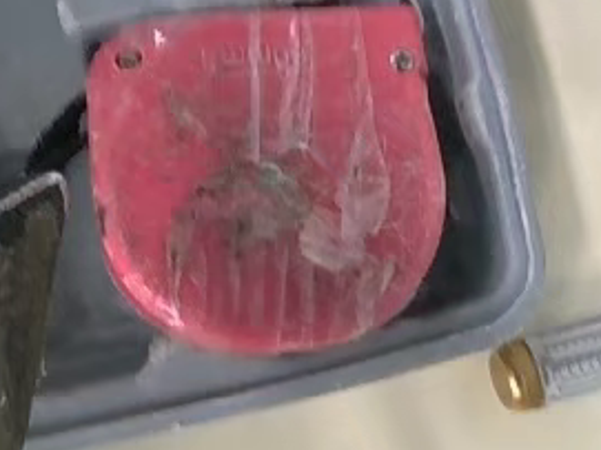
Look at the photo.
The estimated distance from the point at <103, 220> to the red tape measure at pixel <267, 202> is 0.027m.
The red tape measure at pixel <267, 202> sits 0.147m from the camera.
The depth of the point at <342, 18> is 0.156m.
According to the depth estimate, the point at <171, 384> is 0.153m from the camera.
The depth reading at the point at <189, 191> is 0.146m.
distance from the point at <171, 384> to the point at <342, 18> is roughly 0.072m
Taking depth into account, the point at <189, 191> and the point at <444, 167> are 0.049m apart.
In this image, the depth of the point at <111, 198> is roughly 0.144m.
